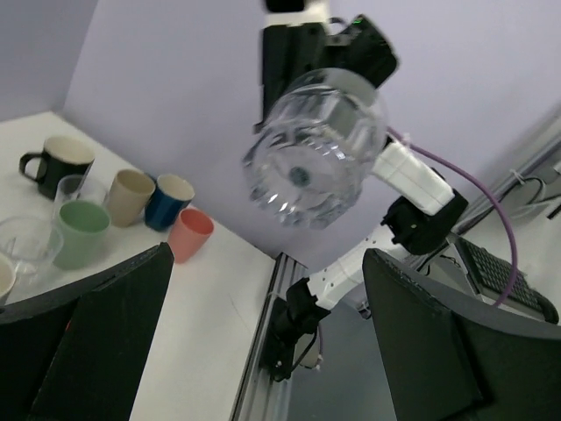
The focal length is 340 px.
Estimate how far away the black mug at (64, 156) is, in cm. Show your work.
Real size ~ 11.2 cm
Opposite edges: (33, 180), (84, 143)
Apparent size = sqrt((84 - 33)**2 + (180 - 143)**2) = 63 px
Depth = focal length * real size / apparent size = 340 * 11.2 / 63 = 60.4 cm
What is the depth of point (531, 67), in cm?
72.6
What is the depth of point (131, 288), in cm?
11.2
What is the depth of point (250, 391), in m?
0.602
